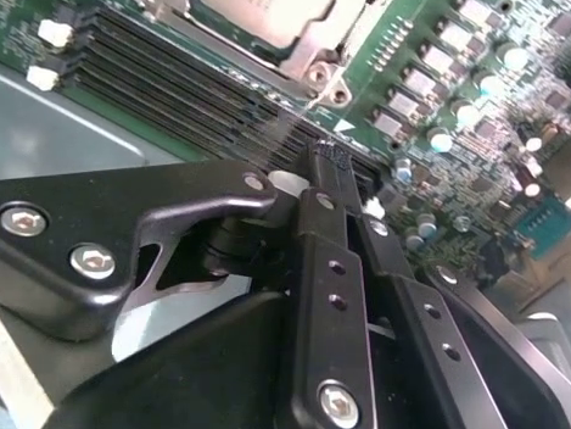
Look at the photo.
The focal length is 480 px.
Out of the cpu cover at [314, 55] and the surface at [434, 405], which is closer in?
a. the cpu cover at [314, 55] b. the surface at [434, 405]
b
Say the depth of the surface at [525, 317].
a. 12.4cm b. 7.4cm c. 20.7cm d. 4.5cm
c
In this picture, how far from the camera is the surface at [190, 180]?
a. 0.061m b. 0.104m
b
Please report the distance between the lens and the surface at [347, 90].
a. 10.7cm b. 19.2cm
b
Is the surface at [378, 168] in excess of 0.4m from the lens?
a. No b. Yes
a
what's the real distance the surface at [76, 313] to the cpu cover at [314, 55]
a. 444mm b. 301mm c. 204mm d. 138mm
d
